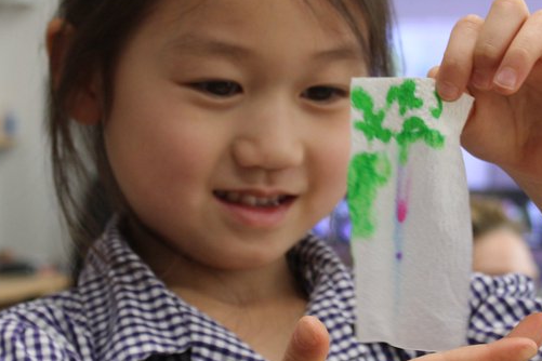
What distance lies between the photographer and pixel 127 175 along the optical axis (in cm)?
88

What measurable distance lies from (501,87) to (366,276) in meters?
0.16

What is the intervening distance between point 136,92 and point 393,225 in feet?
0.63

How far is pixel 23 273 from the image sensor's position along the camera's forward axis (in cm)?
347

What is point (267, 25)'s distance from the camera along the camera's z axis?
83 centimetres

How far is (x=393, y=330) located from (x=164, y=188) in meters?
0.17

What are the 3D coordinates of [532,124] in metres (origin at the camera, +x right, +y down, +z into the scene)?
(0.15, -0.03, 0.77)

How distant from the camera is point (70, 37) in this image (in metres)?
0.95

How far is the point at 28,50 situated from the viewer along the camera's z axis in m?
3.90

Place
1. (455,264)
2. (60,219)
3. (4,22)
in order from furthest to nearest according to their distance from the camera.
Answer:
(4,22) > (60,219) > (455,264)

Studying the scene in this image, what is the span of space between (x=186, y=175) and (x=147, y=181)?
31mm

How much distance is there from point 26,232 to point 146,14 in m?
3.15

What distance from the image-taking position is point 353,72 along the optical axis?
0.88 m

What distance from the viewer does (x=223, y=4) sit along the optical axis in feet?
2.75

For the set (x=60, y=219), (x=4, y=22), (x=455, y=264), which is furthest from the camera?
(x=4, y=22)

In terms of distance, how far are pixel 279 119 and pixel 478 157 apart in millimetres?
124

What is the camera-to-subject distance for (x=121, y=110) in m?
0.89

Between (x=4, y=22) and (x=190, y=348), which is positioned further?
(x=4, y=22)

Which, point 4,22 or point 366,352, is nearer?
point 366,352

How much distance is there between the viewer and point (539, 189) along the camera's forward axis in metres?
0.79

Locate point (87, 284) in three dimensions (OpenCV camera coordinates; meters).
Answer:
(-0.13, 0.07, 0.92)

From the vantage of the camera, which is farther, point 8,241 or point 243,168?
point 8,241

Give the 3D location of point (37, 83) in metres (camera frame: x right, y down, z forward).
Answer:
(-0.68, -0.28, 3.86)
